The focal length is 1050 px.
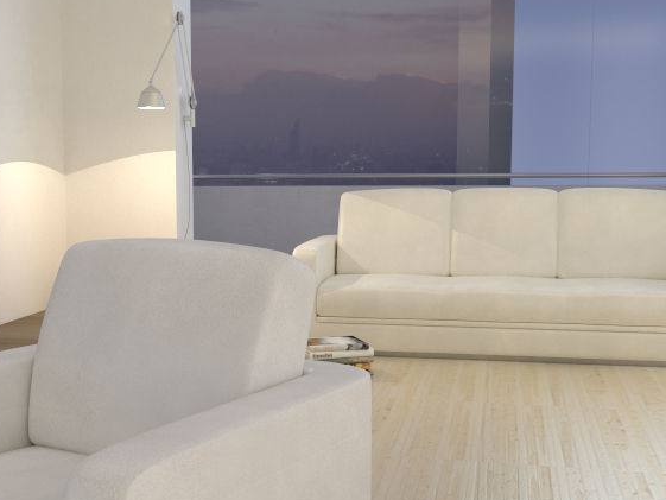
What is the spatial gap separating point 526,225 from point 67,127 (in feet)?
9.06

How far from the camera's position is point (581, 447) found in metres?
3.86

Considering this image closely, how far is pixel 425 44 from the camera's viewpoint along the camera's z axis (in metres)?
14.8

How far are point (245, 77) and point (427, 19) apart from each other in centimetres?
293

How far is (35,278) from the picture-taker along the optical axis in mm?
5916

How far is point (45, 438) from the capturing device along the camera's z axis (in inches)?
93.0

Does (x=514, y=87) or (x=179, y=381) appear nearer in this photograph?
(x=179, y=381)

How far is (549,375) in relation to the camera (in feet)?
16.7

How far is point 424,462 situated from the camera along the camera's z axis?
3.63m

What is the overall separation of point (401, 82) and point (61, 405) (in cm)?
1266

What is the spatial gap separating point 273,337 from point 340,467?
296mm

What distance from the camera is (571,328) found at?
537cm

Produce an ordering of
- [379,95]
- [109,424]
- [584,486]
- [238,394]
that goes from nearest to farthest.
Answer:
[238,394] < [109,424] < [584,486] < [379,95]

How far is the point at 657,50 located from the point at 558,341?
12.1ft

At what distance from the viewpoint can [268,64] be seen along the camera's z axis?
13559mm

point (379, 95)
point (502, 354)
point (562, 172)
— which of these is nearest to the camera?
point (502, 354)

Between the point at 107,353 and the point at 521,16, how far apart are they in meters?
6.69

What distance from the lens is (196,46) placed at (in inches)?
513

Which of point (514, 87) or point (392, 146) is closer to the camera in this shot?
point (514, 87)

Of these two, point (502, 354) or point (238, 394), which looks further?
point (502, 354)

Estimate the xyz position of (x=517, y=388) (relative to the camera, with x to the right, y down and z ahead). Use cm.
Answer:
(82, 63, 481)

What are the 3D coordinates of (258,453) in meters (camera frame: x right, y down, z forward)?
(-0.13, 0.36, 1.86)

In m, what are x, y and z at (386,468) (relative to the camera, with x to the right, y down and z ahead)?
(0.18, 0.73, 3.55)
